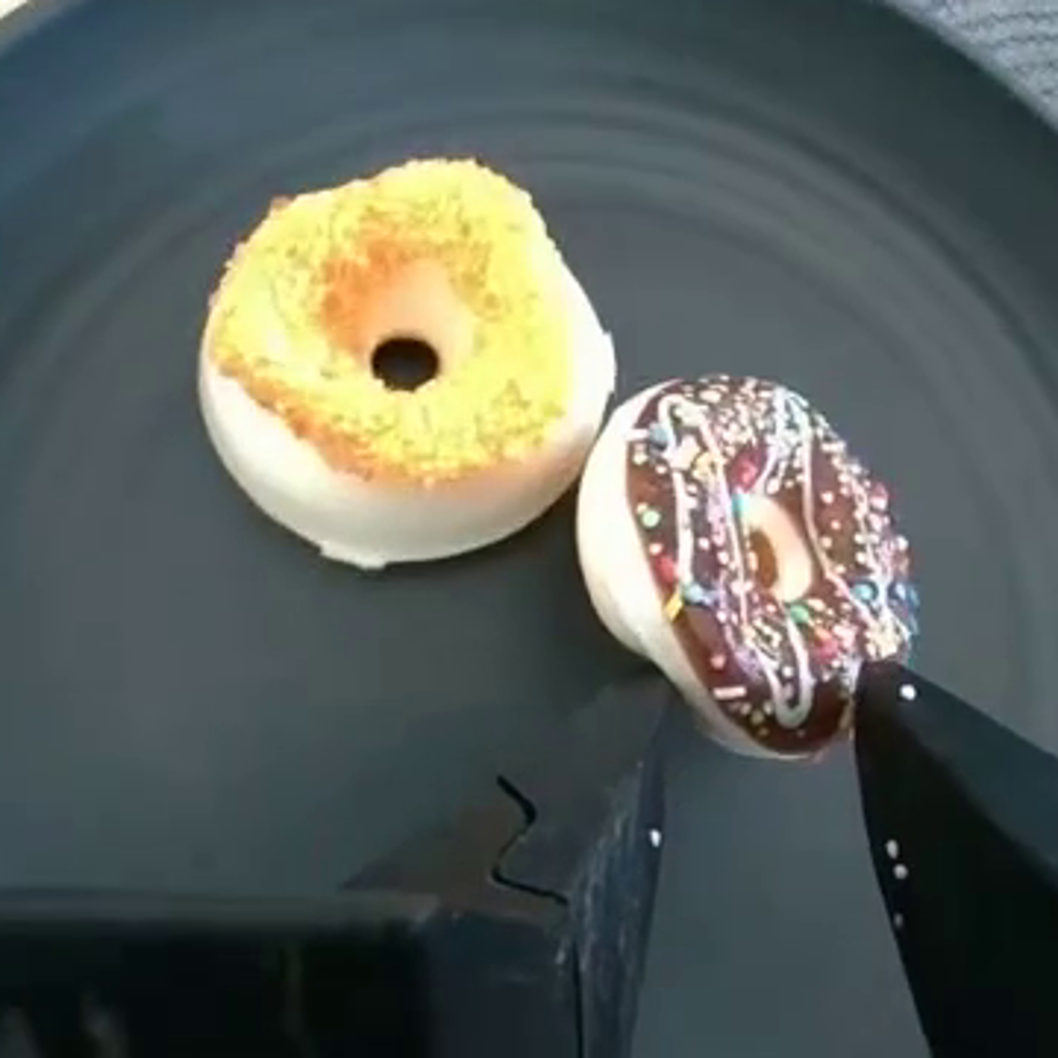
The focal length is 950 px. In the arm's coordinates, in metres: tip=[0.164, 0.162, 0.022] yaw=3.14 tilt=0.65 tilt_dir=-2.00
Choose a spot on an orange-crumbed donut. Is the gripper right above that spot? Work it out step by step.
Orange-crumbed donut: at (398, 354)
Spot straight below the gripper: (733, 704)
Gap right in the image ≈ -0.039 m
Gap up in the image ≈ 0.042 m
Image right, in the arm's axes = (cos(yaw), sin(yaw)) = (cos(3.14), sin(3.14)) = (-1.000, 0.002)
Image up, in the arm's axes = (-sin(yaw), cos(yaw)) = (-0.002, -1.000)
Move = gap right × image right + gap up × image up = -0.039 × (-1.000, 0.002) + 0.042 × (-0.002, -1.000) = (0.039, -0.042) m
Goal = tip + move = (0.164, 0.162) + (0.039, -0.042) = (0.203, 0.120) m
Length of the move = √(0.039² + (-0.042)²) = 0.057 m
Lined up (within 0.02 m)? 0.057 ≥ 0.02, so no
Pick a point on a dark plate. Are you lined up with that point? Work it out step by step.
Dark plate: at (54, 677)
Spot straight below the gripper: (733, 704)
Gap right in the image ≈ -0.074 m
Gap up in the image ≈ 0.003 m
Image right, in the arm's axes = (cos(yaw), sin(yaw)) = (cos(3.14), sin(3.14)) = (-1.000, 0.002)
Image up, in the arm's axes = (-sin(yaw), cos(yaw)) = (-0.002, -1.000)
Move = gap right × image right + gap up × image up = -0.074 × (-1.000, 0.002) + 0.003 × (-0.002, -1.000) = (0.074, -0.003) m
Goal = tip + move = (0.164, 0.162) + (0.074, -0.003) = (0.238, 0.159) m
Length of the move = √(0.074² + (-0.003)²) = 0.074 m
Lined up (within 0.02 m)? 0.074 ≥ 0.02, so no
